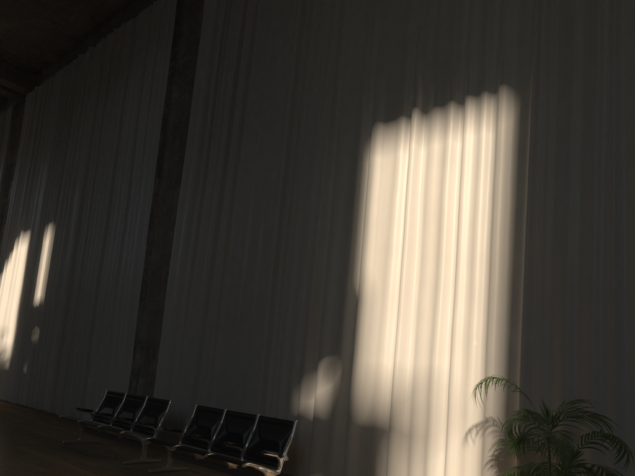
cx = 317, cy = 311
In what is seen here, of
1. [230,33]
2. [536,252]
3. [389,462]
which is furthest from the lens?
[230,33]

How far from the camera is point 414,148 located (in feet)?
20.3

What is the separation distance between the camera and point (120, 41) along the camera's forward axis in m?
12.0

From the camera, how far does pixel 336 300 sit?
22.0ft

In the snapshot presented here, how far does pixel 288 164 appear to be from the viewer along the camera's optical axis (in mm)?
7691

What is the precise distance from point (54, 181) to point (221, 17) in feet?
21.4

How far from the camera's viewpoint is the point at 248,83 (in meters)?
8.61

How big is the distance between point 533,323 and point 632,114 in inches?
78.6

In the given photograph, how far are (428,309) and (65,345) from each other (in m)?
8.72

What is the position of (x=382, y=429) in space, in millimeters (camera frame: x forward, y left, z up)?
(5973, -717, -1289)

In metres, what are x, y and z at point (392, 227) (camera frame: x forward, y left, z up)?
(6.27, -0.86, 0.97)

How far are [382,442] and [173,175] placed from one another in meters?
6.58

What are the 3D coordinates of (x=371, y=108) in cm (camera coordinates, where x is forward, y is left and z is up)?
(684, -68, 256)

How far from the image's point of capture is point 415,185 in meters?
6.14

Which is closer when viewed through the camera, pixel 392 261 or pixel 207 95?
pixel 392 261

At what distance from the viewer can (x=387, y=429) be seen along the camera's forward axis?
235 inches

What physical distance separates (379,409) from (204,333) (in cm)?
350

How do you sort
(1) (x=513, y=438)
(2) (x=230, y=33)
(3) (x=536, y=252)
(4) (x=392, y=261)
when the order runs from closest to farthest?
(1) (x=513, y=438) < (3) (x=536, y=252) < (4) (x=392, y=261) < (2) (x=230, y=33)

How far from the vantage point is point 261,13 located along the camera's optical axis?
8653 millimetres

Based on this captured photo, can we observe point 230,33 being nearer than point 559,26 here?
No

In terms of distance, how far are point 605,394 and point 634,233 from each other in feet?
4.51

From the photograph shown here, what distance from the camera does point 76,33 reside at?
13.7 metres

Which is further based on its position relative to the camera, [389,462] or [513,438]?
[389,462]
